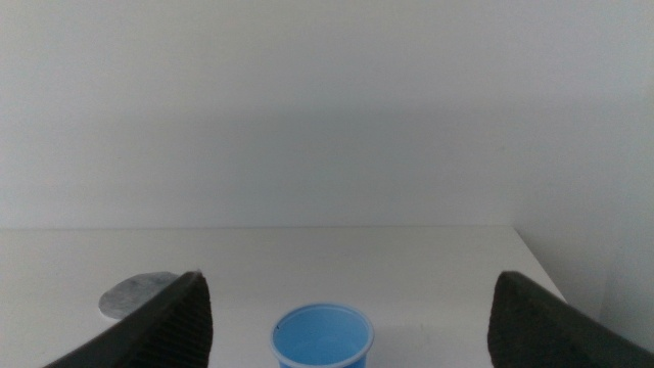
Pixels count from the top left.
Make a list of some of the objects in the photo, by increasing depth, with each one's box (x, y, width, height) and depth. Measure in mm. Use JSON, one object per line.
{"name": "blue cup", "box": [271, 304, 103, 64], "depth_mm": 346}
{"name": "gray stone", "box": [99, 272, 80, 47], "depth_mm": 511}

